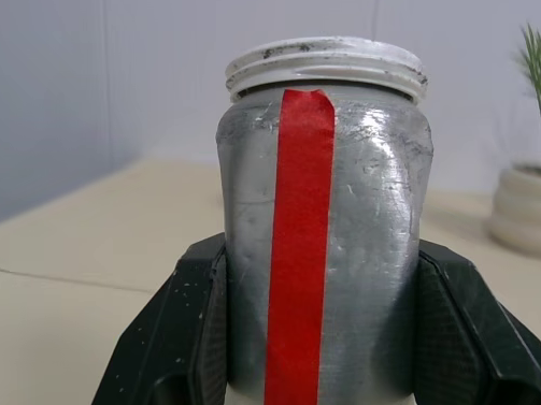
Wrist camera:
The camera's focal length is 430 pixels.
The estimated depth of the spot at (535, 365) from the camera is 57 mm.
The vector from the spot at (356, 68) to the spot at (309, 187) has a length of 25 mm.
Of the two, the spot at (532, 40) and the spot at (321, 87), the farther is the spot at (532, 40).
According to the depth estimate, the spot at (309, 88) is 79 mm from the camera.
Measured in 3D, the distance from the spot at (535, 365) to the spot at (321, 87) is 56 mm.
